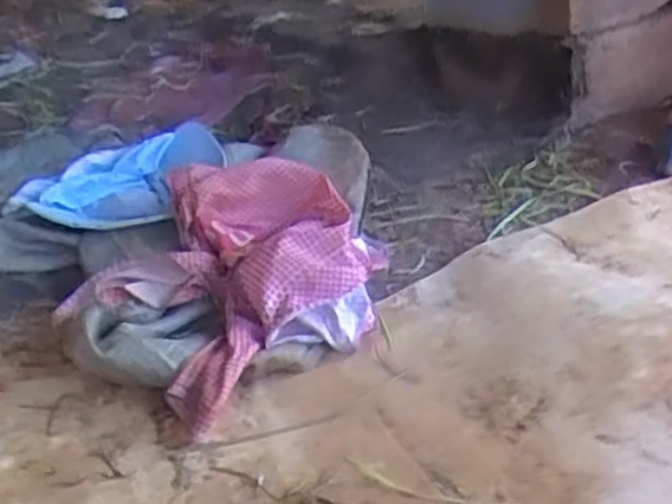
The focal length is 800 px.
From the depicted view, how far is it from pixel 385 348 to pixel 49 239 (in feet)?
1.930

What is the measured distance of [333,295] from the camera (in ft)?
3.723

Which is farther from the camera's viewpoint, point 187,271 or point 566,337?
point 187,271

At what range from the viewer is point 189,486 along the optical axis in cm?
93.8

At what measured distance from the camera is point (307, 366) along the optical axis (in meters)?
1.107

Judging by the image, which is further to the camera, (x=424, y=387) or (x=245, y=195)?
(x=245, y=195)

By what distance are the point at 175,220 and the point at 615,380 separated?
0.700m

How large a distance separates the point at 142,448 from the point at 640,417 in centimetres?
59.7

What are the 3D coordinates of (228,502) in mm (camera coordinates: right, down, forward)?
(-123, 287, 918)

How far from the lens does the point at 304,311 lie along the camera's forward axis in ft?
3.658

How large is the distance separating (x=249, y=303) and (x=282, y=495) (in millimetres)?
339

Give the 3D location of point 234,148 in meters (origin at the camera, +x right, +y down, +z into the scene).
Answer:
(-0.197, -0.202, 1.560)

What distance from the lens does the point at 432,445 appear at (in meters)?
0.973

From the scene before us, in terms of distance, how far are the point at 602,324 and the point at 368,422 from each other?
34.5 centimetres

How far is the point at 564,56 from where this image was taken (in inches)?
64.29

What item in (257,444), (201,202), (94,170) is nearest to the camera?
(257,444)

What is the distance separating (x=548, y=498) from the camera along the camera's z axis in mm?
871

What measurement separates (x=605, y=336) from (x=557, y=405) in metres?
0.139

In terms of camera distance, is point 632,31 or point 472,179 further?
point 632,31

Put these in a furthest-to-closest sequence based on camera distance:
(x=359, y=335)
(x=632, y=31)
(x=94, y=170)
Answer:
(x=632, y=31), (x=94, y=170), (x=359, y=335)

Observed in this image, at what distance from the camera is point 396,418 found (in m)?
1.022

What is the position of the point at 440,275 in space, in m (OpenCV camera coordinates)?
(0.165, 0.036, 1.276)

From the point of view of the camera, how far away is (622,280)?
1208 millimetres
